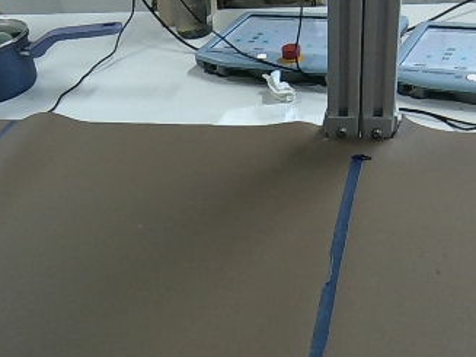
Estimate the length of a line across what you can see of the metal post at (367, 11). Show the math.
Actual span ≈ 5.8 cm
Edge pixels: (329, 11), (398, 12)
Span in the image = √((398 - 329)² + (12 - 11)²) = 69 px
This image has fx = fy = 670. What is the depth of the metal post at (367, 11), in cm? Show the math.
Depth = focal length · actual span / span in the image = 670 · 5.8 / 69 = 56.3 cm
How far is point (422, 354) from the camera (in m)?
0.427
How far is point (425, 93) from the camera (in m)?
0.922
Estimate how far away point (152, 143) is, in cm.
70.2
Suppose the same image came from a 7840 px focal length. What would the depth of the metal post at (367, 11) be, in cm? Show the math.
Depth = focal length · actual span / span in the image = 7840 · 5.8 / 69 = 659.0 cm
